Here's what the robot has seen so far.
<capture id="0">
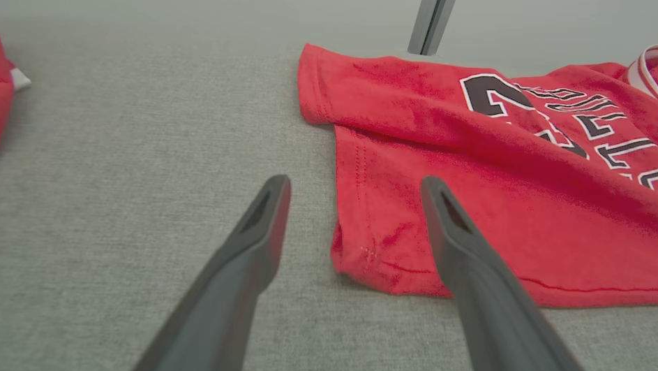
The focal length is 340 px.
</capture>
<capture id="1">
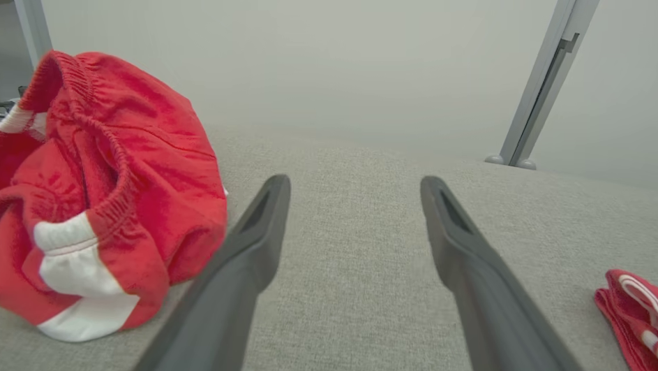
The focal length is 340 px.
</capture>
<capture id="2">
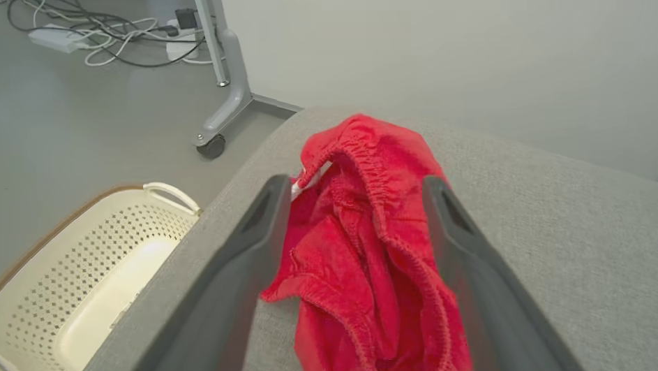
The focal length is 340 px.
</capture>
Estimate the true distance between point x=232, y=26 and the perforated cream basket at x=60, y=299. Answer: I'd say 0.621 m.
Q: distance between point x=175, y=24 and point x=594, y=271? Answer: It's about 1.541 m.
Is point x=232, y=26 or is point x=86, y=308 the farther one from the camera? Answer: Point x=232, y=26 sits farther back.
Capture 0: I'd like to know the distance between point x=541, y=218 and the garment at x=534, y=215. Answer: Straight line: 0.005 m.
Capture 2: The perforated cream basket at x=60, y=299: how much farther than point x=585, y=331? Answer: Roughly 0.376 m farther from the camera.
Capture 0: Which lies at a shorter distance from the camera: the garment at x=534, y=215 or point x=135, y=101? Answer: I'd say the garment at x=534, y=215.
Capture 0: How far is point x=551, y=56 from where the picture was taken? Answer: 0.661 m or so.
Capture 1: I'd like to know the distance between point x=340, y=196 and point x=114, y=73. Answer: ~0.198 m
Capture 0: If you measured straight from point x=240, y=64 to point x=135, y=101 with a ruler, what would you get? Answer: Estimated: 0.095 m.
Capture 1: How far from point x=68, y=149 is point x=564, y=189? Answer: I get 0.460 m.
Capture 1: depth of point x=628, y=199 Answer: Estimated at 0.361 m.
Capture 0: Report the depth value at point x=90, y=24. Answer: Roughly 0.349 m from the viewpoint.
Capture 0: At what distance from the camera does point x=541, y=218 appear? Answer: Roughly 0.203 m from the viewpoint.
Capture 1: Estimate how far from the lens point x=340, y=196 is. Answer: Roughly 0.317 m.
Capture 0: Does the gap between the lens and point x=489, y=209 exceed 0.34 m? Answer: no
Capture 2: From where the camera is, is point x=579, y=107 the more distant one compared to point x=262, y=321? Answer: yes
